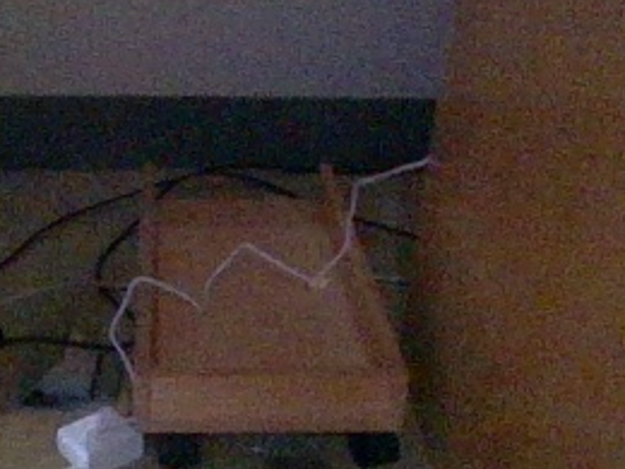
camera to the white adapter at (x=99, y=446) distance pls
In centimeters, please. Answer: 87.0
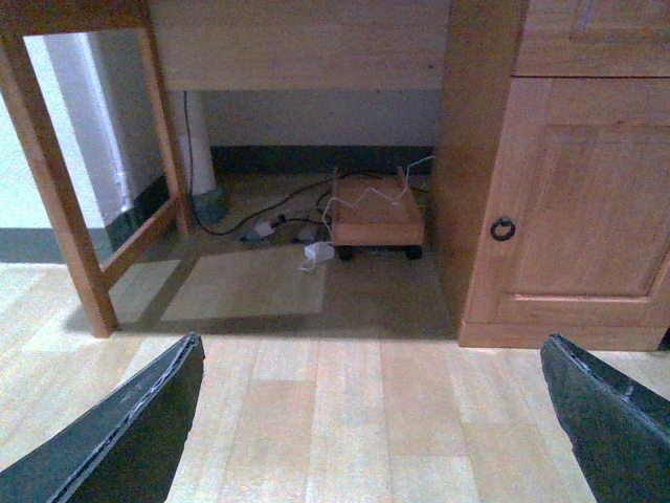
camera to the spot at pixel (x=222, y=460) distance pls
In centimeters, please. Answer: 66.1
